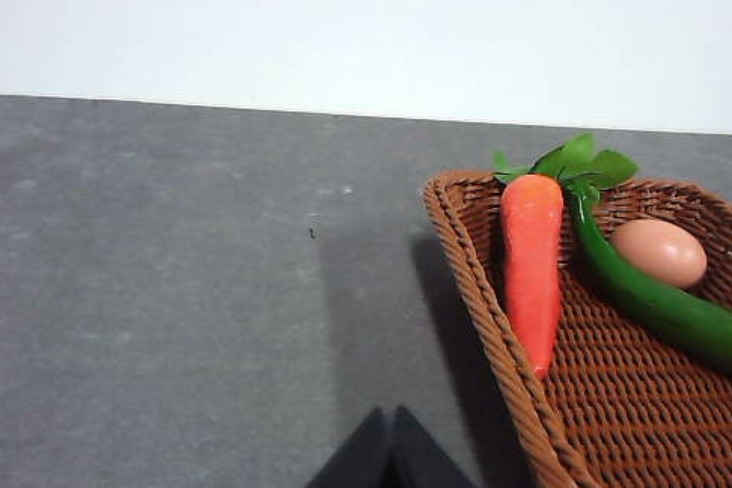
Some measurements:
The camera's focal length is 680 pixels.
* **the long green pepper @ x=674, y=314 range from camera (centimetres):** 37.1
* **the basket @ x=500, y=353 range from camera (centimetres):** 27.4
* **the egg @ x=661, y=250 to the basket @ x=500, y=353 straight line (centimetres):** 18.7
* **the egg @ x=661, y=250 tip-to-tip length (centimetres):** 5.7
